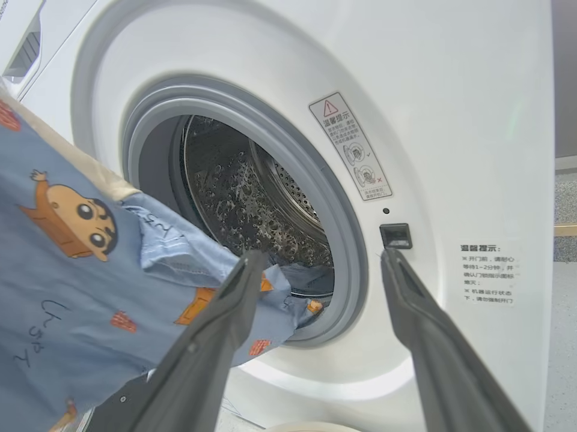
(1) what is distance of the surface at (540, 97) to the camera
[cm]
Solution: 12.6
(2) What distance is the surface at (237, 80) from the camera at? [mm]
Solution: 236
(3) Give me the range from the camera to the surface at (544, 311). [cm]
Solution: 16.9
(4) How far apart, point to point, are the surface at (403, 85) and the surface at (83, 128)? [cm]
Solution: 39.0
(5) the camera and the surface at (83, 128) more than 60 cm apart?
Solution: No.
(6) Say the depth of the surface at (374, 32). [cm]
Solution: 15.3
